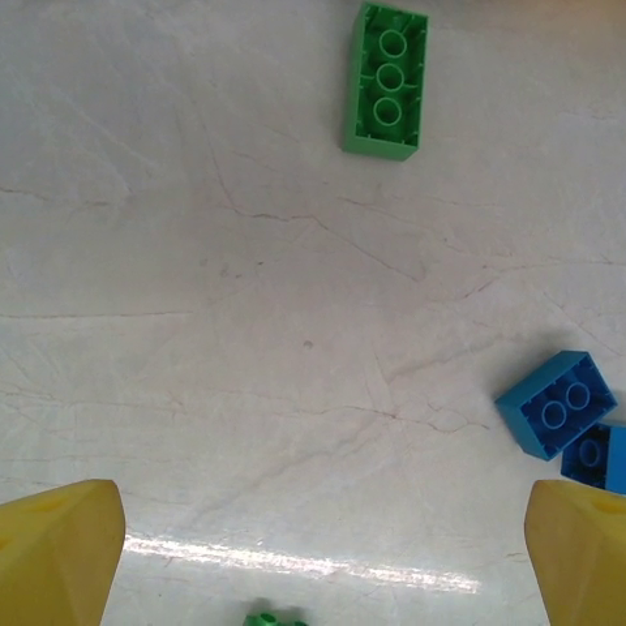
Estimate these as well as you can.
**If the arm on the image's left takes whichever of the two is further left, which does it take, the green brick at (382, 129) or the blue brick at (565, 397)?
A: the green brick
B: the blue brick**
A

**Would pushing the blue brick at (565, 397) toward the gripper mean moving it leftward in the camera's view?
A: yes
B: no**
A

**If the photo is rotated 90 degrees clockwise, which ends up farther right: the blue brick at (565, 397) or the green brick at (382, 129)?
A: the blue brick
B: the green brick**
B

